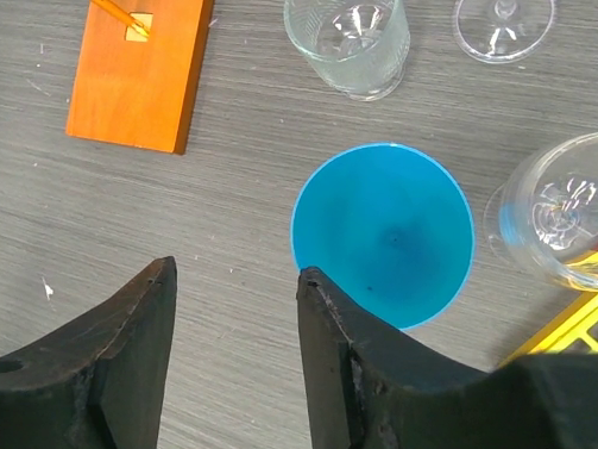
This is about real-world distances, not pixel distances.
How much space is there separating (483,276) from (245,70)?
250mm

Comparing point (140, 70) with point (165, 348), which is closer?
point (165, 348)

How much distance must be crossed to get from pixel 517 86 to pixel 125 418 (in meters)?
0.371

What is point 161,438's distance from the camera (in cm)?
44.5

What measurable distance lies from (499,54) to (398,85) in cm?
7.2

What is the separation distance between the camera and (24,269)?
0.493 m

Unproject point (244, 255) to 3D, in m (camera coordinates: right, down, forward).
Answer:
(-0.047, 0.026, 0.430)

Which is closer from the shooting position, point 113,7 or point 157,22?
point 113,7

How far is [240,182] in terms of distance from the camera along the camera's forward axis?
0.433 m

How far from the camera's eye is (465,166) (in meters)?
0.387

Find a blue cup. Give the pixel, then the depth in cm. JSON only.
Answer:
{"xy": [383, 231], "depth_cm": 30.5}

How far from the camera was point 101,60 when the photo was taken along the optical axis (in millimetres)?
453

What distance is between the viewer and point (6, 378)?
0.213 ft

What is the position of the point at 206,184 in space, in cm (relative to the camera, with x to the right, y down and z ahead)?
(-8.2, -3.5, 44.2)

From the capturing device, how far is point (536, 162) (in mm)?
217

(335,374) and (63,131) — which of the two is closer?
(335,374)

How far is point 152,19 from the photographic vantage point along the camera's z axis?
44.0 centimetres

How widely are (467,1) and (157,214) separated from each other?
0.302m
